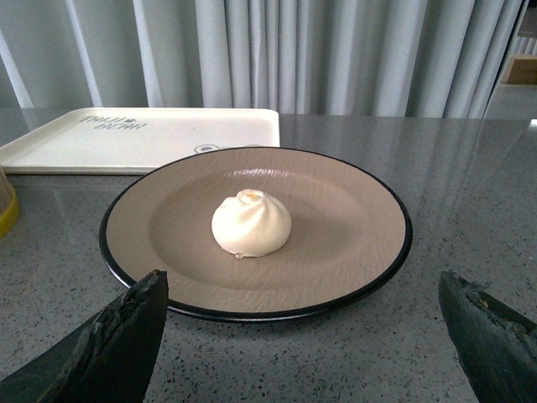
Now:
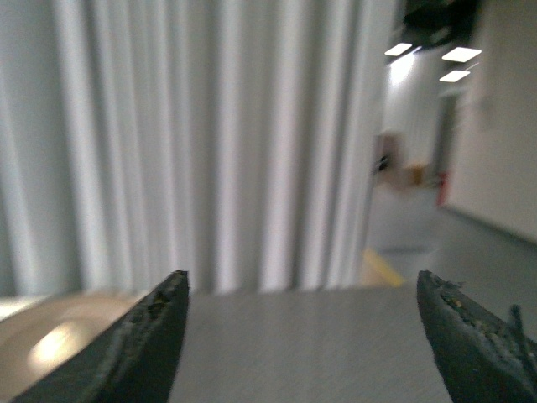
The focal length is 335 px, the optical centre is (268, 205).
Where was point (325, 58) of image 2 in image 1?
out of view
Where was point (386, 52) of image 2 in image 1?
out of view
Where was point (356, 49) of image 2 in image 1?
out of view
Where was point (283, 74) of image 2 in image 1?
out of view
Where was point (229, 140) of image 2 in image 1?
out of view
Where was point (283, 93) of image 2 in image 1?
out of view
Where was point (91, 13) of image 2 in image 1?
out of view
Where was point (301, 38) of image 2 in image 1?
out of view
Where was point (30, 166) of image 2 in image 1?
out of view
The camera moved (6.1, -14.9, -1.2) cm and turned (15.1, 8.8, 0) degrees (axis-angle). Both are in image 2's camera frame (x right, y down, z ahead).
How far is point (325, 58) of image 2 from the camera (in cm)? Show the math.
Match in image 1: out of view, so can't triangulate
Depth ~ 59.2 cm
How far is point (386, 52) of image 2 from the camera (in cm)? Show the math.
Match in image 1: out of view, so can't triangulate
Depth ~ 60.1 cm
